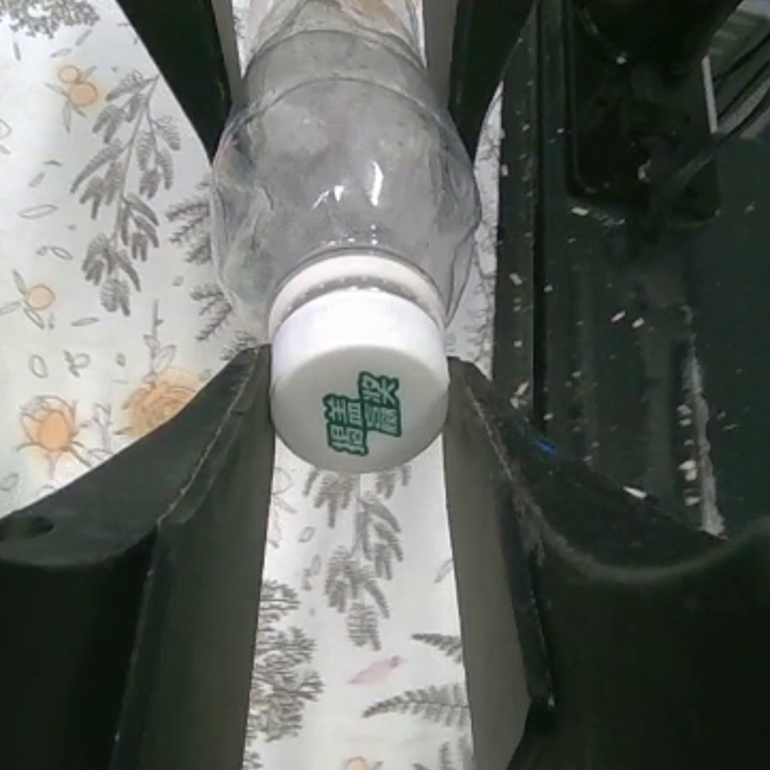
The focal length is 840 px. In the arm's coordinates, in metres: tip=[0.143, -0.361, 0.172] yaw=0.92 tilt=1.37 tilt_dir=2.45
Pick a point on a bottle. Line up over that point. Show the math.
Bottle: pixel (346, 203)
Where the gripper would land: (361, 375)
Offset right in the picture ≈ -0.006 m
Offset up in the picture ≈ 0.029 m
Picture right, in the arm's axes = (cos(yaw), sin(yaw)) = (cos(0.92), sin(0.92)) = (0.606, 0.796)
Picture up, in the arm's axes = (-sin(yaw), cos(yaw)) = (-0.796, 0.606)
Move = offset right · picture right + offset up · picture up = -0.006 · (0.606, 0.796) + 0.029 · (-0.796, 0.606) = (-0.027, 0.013) m
Target = tip + move = (0.143, -0.361) + (-0.027, 0.013) = (0.116, -0.348) m
Distance to move = √((-0.027)² + 0.013²) = 0.030 m
Lined up before moving (within 0.02 m)? 0.030 ≥ 0.02, so no
